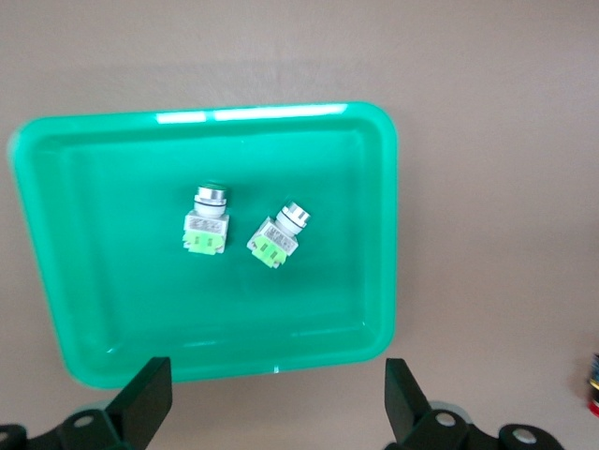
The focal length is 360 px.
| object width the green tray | 33.2 centimetres |
